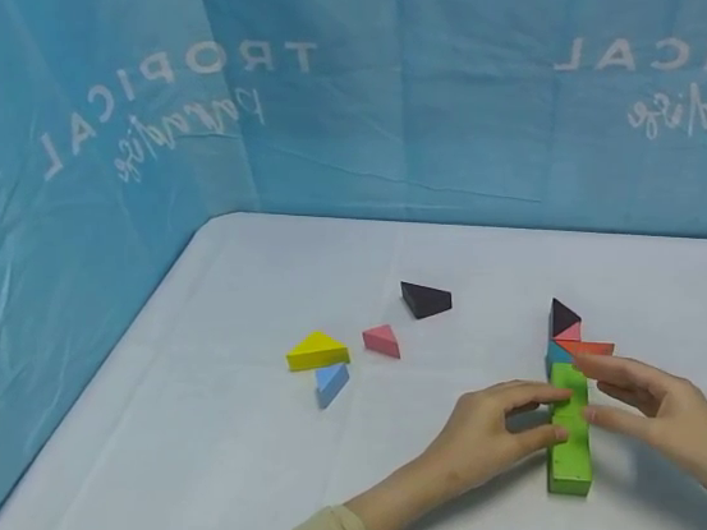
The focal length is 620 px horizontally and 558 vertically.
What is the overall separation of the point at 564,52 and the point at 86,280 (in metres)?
0.531

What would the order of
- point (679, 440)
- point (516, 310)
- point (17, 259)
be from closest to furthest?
point (679, 440), point (17, 259), point (516, 310)

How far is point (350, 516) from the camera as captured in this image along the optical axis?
431 mm

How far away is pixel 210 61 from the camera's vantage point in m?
0.679

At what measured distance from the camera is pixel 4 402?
1.657 ft

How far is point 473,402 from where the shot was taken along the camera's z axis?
1.580 ft

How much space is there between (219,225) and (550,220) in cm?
42.0

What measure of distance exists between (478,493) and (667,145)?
1.522ft

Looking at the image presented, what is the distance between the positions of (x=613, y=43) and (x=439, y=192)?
10.71 inches

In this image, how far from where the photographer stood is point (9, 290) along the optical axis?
50.0 cm

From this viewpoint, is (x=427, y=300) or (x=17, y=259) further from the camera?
(x=427, y=300)

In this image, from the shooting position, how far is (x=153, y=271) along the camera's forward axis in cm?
72.7

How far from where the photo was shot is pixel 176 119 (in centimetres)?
70.8

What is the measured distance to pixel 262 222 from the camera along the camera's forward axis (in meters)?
0.813

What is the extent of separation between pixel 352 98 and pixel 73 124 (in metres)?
0.278

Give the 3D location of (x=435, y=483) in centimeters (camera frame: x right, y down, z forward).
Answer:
(6.0, 17.6, 44.7)

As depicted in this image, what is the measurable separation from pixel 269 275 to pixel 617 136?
43.1cm

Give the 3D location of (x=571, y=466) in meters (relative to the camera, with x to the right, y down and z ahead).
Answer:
(0.169, 0.175, 0.468)

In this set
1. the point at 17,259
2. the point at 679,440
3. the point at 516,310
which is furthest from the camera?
the point at 516,310

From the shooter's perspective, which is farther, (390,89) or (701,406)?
(390,89)

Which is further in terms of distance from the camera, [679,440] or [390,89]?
[390,89]

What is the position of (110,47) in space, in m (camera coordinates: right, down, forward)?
(-0.223, -0.226, 0.602)

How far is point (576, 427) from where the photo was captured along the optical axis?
0.492 meters
